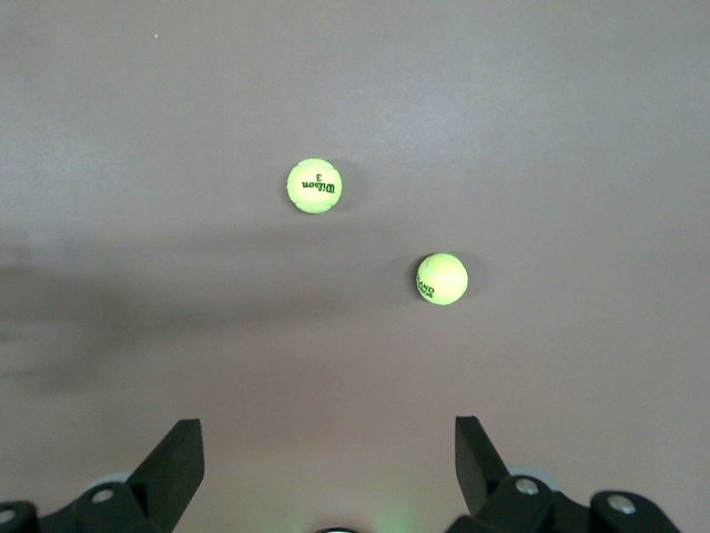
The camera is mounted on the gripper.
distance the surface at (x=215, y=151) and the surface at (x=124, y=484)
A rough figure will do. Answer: 53 cm
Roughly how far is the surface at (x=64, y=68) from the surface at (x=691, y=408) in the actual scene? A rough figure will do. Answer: 102 cm
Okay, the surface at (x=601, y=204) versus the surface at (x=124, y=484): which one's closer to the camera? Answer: the surface at (x=124, y=484)
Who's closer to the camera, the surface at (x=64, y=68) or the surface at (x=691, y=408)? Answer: the surface at (x=64, y=68)
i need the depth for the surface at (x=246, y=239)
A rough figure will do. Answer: 60 cm
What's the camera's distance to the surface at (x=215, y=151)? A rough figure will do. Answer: 57 cm
